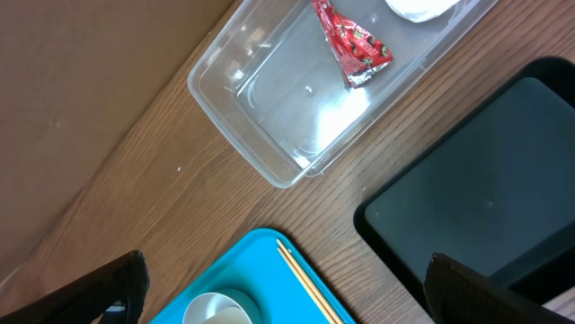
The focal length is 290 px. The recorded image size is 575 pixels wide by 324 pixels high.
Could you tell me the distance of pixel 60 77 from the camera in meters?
0.354

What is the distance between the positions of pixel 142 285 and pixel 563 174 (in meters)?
0.413

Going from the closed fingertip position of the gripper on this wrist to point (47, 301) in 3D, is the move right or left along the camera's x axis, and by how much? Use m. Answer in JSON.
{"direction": "left", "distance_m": 0.051}

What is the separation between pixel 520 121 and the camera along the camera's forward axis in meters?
0.326

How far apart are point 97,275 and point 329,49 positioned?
0.384m

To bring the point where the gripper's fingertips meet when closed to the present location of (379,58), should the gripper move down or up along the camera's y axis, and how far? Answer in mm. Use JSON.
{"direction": "up", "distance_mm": 161}

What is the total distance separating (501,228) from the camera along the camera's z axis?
0.333 m

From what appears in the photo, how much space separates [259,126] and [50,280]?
0.567 meters

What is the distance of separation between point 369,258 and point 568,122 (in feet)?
0.879

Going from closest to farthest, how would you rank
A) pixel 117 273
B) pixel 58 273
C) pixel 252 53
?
pixel 117 273, pixel 252 53, pixel 58 273

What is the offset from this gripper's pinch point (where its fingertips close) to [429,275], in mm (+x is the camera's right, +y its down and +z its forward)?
(47, 2, -2)

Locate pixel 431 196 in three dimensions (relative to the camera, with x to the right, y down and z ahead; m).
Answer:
(0.181, 0.044, 0.358)

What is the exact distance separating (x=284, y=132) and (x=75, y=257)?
0.503 m

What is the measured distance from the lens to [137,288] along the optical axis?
9.0 centimetres

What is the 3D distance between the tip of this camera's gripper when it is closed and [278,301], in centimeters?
37.2

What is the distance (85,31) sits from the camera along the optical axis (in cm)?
33.2

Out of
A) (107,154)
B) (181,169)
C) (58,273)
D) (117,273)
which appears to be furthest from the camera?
(58,273)

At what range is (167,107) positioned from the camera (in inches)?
19.47

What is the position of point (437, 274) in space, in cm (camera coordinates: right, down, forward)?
(4.7, 3.4, 8.8)

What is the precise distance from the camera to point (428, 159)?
36.0cm

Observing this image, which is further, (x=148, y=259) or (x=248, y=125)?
(x=148, y=259)

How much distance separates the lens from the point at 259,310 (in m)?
0.436

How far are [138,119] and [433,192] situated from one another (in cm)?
48.4

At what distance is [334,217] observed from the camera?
0.401 meters

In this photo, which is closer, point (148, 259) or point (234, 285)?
point (234, 285)

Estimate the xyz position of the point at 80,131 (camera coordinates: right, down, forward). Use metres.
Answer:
(-0.317, -0.045, 0.448)

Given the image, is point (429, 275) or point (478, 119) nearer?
point (429, 275)
